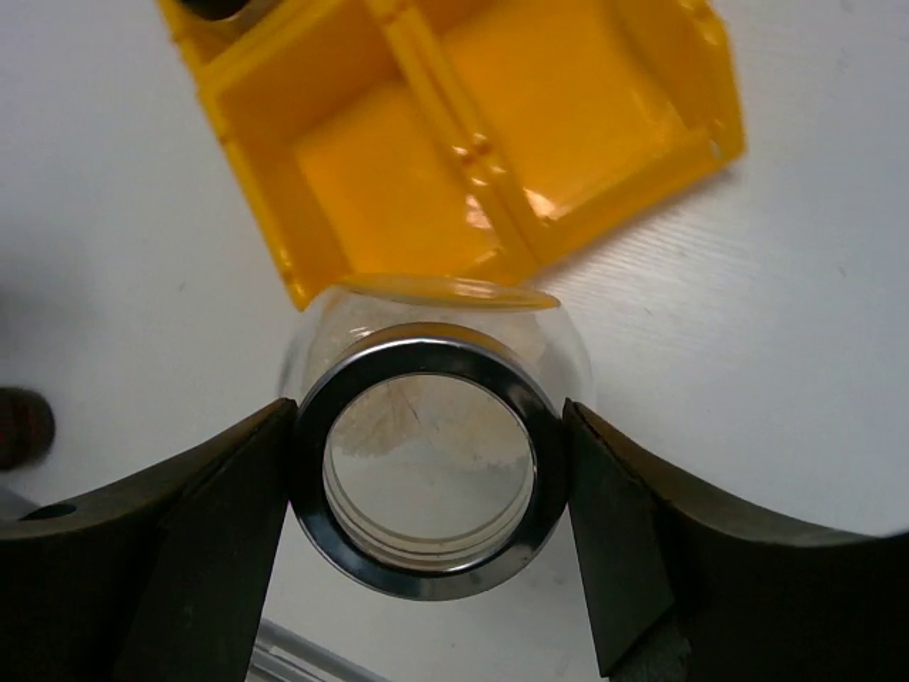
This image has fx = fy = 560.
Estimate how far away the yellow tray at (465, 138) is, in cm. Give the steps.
Physical size ≈ 27.3 cm
Edges: (226, 153), (739, 153)
Size in the image = 739 - 226 = 513 px
Distance from the camera = focal length × physical size / size in the image = 560 × 27.3 / 513 = 29.8 cm
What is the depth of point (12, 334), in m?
0.448
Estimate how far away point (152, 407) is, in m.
0.411
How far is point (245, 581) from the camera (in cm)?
10.9
